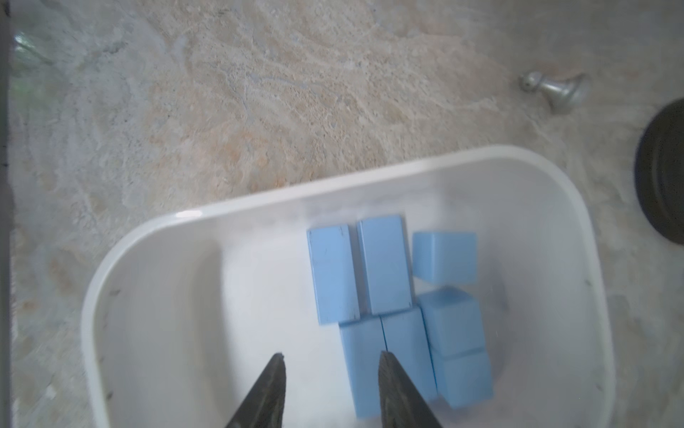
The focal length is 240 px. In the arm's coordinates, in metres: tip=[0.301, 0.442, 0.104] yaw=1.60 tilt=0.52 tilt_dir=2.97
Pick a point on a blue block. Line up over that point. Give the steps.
Blue block: pixel (328, 239)
Going straight down, the gripper lands at: (322, 313)
Gap right in the image ≈ 0.004 m
Gap up in the image ≈ 0.045 m
Image right, in the arm's axes = (cos(yaw), sin(yaw)) = (cos(1.60), sin(1.60)) = (-0.029, 1.000)
Image up, in the arm's axes = (-sin(yaw), cos(yaw)) = (-1.000, -0.029)
Move = gap right * image right + gap up * image up = 0.004 * (-0.029, 1.000) + 0.045 * (-1.000, -0.029) = (-0.045, 0.003) m
Goal = tip + move = (0.301, 0.442) + (-0.045, 0.003) = (0.256, 0.445) m
Distance to move = sqrt((-0.045)^2 + 0.003^2) = 0.045 m
Lined up before the move (within 0.02 m)? 0.045 >= 0.02, so no
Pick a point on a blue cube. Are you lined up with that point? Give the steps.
Blue cube: pixel (445, 251)
Going straight down, the gripper lands at: (322, 313)
Gap right in the image ≈ 0.076 m
Gap up in the image ≈ 0.039 m
Image right, in the arm's axes = (cos(yaw), sin(yaw)) = (cos(1.60), sin(1.60)) = (-0.029, 1.000)
Image up, in the arm's axes = (-sin(yaw), cos(yaw)) = (-1.000, -0.029)
Move = gap right * image right + gap up * image up = 0.076 * (-0.029, 1.000) + 0.039 * (-1.000, -0.029) = (-0.041, 0.075) m
Goal = tip + move = (0.301, 0.442) + (-0.041, 0.075) = (0.260, 0.517) m
Distance to move = sqrt((-0.041)^2 + 0.075^2) = 0.085 m
Lined up (within 0.02 m)? 0.085 >= 0.02, so no
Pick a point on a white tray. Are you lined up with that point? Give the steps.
White tray: pixel (200, 296)
Going straight down, the gripper lands at: (322, 313)
Gap right in the image ≈ -0.086 m
Gap up in the image ≈ 0.007 m
Image right, in the arm's axes = (cos(yaw), sin(yaw)) = (cos(1.60), sin(1.60)) = (-0.029, 1.000)
Image up, in the arm's axes = (-sin(yaw), cos(yaw)) = (-1.000, -0.029)
Move = gap right * image right + gap up * image up = -0.086 * (-0.029, 1.000) + 0.007 * (-1.000, -0.029) = (-0.005, -0.086) m
Goal = tip + move = (0.301, 0.442) + (-0.005, -0.086) = (0.296, 0.356) m
Distance to move = sqrt((-0.005)^2 + (-0.086)^2) = 0.086 m
Lined up (within 0.02 m)? 0.086 >= 0.02, so no
